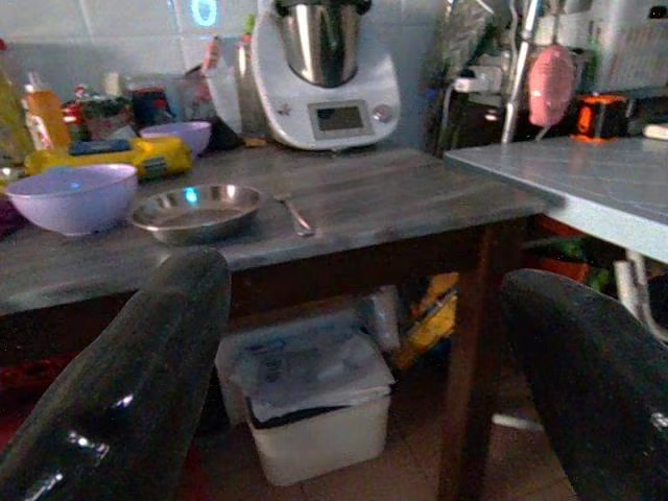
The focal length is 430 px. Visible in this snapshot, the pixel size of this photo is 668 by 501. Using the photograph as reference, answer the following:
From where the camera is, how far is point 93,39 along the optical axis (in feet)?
2.873

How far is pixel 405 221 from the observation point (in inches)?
19.27

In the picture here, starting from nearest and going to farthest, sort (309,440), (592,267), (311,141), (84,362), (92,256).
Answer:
(84,362) → (92,256) → (311,141) → (309,440) → (592,267)

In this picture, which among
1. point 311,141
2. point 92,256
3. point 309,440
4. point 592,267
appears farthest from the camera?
point 592,267

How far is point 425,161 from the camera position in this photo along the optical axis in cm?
73.2

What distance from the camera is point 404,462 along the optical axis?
3.211ft

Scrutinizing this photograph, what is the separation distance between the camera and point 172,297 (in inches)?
2.92

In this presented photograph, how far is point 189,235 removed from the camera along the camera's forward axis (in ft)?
1.466

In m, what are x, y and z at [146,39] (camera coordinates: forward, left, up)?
(0.905, 0.403, 0.450)

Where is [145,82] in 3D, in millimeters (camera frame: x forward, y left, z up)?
(898, 403, 353)

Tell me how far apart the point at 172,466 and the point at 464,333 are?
0.624 metres

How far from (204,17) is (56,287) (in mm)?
754

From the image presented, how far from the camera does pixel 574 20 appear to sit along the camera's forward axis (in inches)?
34.91

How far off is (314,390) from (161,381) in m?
0.849

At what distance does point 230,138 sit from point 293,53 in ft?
0.720

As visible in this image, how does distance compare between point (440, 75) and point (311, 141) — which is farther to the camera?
point (440, 75)

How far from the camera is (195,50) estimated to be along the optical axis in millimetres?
942

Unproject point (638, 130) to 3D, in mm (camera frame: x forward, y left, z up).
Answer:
(848, -609, 238)

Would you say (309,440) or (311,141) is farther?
(309,440)

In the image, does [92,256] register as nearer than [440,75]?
Yes

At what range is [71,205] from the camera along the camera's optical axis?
46.1 cm

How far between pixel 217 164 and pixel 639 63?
0.902 m

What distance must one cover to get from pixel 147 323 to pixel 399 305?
97.9 centimetres
